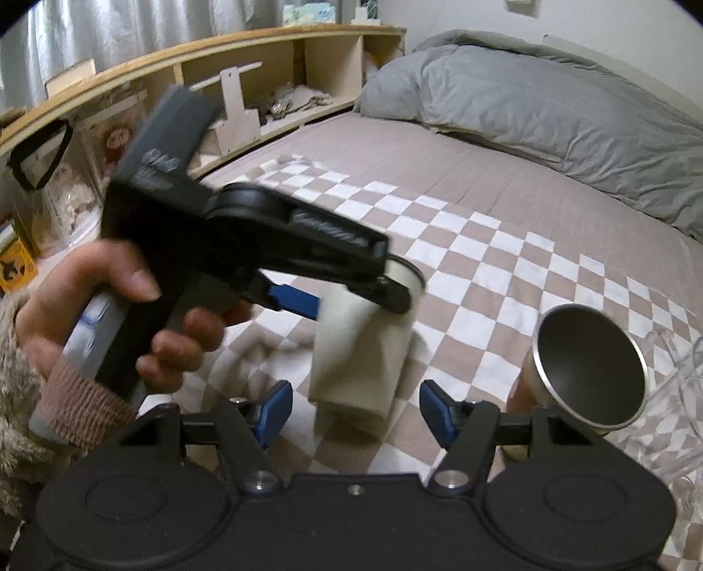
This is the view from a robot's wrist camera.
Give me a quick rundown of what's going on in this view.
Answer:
A hand is holding a black handheld gripper that reaches toward a pale cup-like object on a brown and white checkered cloth. The cloth lies on a bed with grey bedding at the far end and a wooden shelf along the side. Another gripper's black base and blue-tipped fingers are at the bottom of the frame.
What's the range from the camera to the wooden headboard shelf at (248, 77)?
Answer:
Approximately 82.3 centimetres
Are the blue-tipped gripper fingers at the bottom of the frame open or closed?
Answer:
Open
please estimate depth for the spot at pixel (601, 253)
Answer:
Approximately 49.9 centimetres
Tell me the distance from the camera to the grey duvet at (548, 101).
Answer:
Approximately 68.3 centimetres
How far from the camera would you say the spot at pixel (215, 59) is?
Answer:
Approximately 62.8 centimetres
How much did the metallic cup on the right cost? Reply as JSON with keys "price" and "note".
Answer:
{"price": null, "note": "can't tell the price from a photo"}
